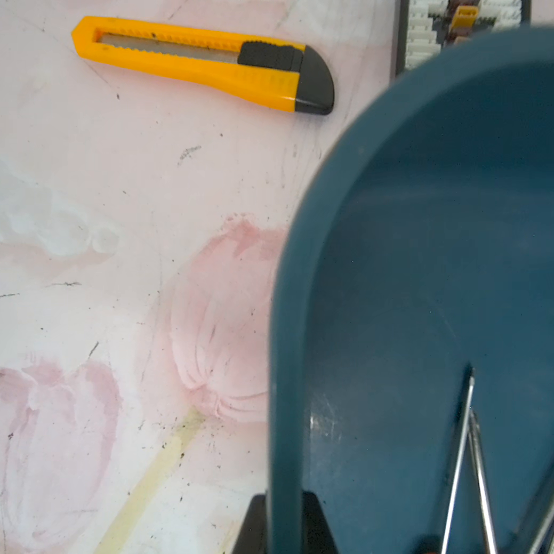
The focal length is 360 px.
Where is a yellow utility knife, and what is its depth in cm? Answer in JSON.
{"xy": [274, 72], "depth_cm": 19.7}
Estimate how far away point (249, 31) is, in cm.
21.7
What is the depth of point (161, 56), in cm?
20.6
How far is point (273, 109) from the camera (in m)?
0.20
